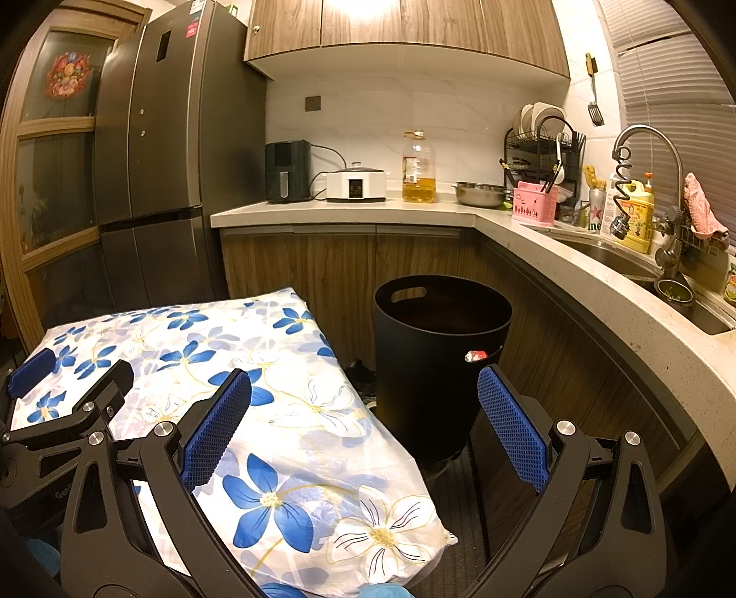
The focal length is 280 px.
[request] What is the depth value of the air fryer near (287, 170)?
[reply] around 116 cm
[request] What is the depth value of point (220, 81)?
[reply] around 78 cm
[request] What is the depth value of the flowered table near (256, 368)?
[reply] around 38 cm
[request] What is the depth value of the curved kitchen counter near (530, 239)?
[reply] around 48 cm
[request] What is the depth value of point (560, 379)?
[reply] around 38 cm
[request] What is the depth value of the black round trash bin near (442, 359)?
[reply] around 34 cm
